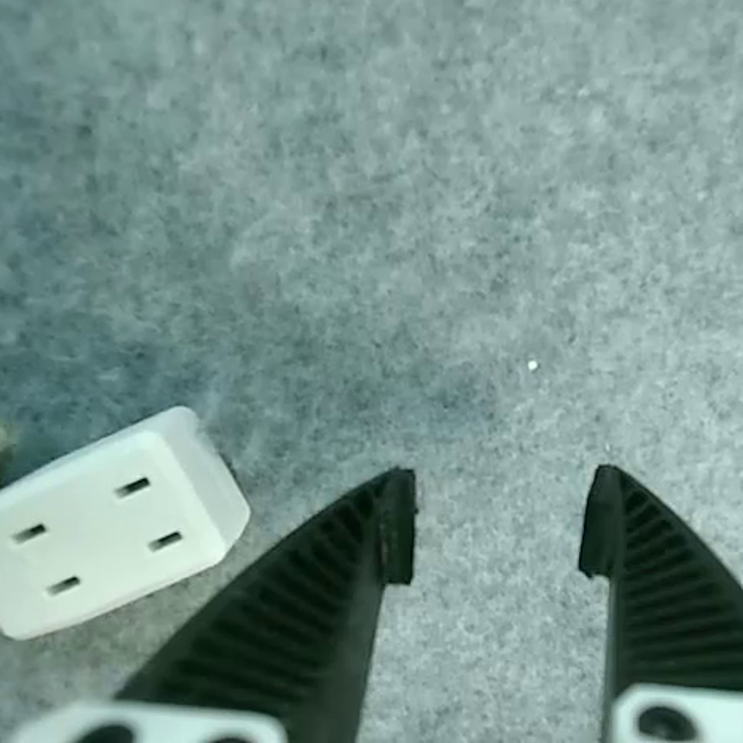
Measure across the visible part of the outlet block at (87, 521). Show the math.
Physical span ≈ 2.9 cm
Endpoints: (60, 459), (125, 604)
Apparent span = sqrt((125 - 60)^2 + (604 - 459)^2) = 159 px
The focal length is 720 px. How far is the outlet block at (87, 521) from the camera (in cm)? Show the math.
Distance from the camera = focal length * physical span / apparent span = 720 * 2.9 / 159 = 13.1 cm
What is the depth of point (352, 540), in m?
0.11
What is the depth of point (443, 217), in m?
0.14
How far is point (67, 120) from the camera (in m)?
0.13
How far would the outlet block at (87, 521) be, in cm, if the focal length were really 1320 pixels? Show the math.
Distance from the camera = focal length * physical span / apparent span = 1320 * 2.9 / 159 = 24.1 cm
